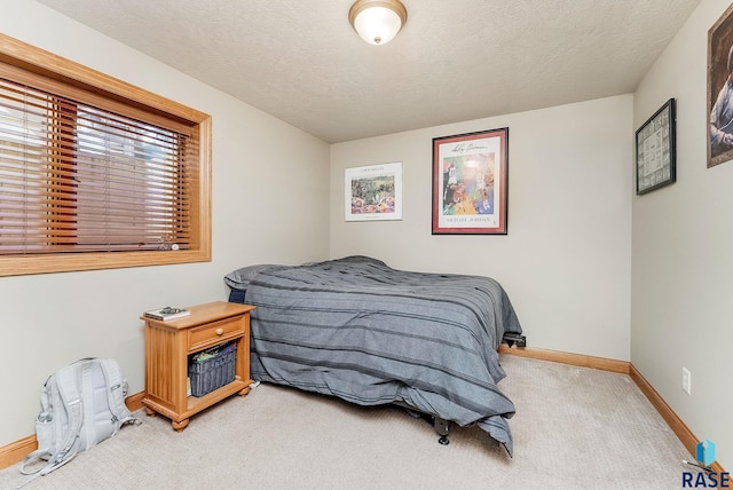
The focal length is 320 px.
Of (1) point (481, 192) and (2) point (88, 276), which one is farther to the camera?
(1) point (481, 192)

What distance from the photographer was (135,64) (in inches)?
79.1

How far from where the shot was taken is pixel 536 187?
9.58 ft

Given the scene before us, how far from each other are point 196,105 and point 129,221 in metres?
0.98

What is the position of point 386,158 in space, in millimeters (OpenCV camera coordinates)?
(230, -991, 3619)

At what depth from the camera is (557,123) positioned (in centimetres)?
283

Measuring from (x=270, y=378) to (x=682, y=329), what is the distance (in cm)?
251

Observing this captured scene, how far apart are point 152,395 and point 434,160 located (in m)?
3.05

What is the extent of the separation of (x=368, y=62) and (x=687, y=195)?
2022mm

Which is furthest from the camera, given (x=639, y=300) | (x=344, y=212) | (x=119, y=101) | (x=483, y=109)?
(x=344, y=212)

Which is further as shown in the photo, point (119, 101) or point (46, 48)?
point (119, 101)

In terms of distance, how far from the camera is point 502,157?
9.93 feet

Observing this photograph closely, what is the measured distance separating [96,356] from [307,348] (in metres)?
1.21

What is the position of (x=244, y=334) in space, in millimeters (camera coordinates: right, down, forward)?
(-840, 619, 2176)

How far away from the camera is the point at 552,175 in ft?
9.37

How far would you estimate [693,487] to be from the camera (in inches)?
53.9

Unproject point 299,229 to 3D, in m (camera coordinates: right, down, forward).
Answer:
(-0.74, -0.17, 3.47)

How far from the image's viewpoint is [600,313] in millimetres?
2691

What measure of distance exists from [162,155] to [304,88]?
3.83 ft

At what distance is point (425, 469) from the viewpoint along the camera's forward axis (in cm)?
147

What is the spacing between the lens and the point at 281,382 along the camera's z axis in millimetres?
2197

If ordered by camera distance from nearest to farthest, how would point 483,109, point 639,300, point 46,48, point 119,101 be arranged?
1. point 46,48
2. point 119,101
3. point 639,300
4. point 483,109

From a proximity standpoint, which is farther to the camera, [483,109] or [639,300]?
[483,109]
